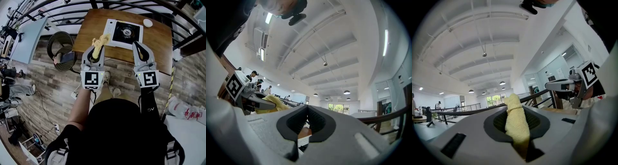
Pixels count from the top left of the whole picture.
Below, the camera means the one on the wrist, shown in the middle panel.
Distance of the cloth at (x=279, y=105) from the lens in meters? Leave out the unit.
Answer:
0.16
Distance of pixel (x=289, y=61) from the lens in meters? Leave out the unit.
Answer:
3.40
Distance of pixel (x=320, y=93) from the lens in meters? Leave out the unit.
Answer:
6.27
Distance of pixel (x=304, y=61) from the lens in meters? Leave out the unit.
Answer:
3.17
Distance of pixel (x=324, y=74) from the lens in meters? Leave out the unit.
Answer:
4.03
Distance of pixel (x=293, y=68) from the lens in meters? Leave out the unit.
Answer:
4.03
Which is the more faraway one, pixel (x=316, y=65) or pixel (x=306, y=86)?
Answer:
pixel (x=306, y=86)
